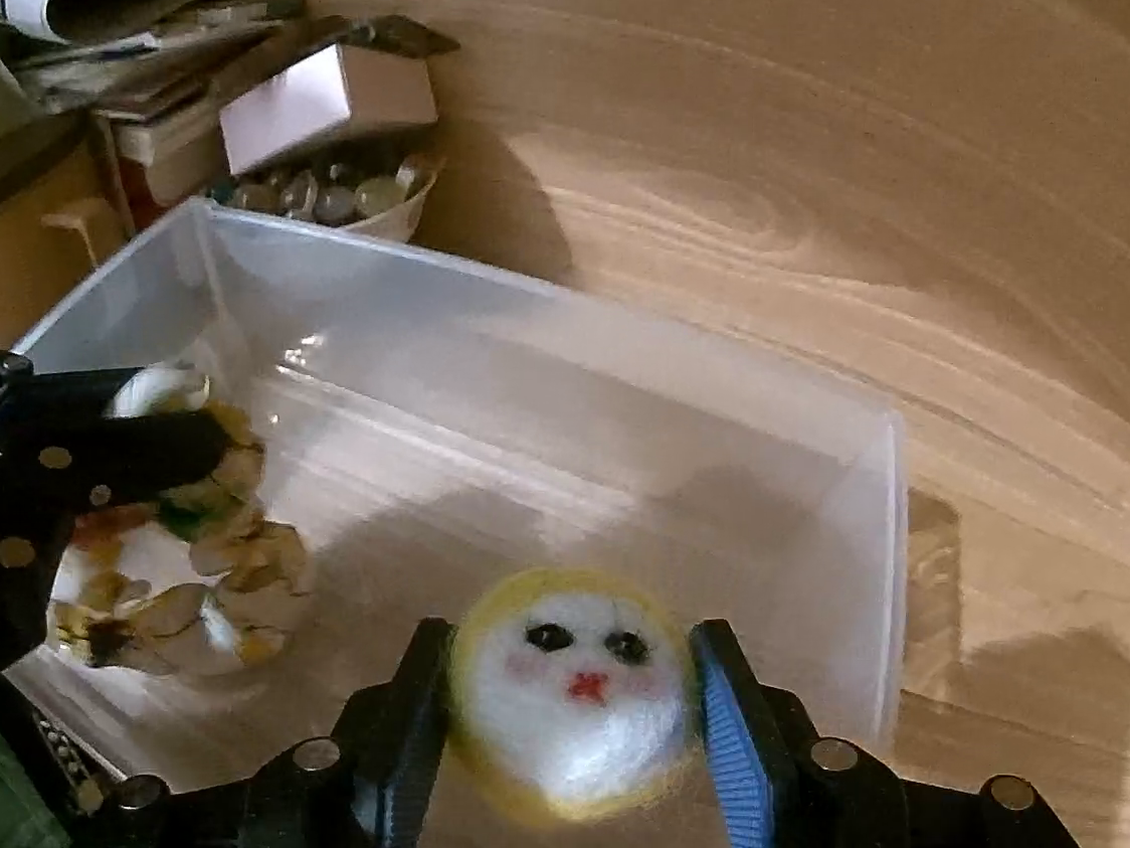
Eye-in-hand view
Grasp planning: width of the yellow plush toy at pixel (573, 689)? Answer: 4.0 centimeters.
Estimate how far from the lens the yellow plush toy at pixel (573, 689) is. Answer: 9.0 centimeters.
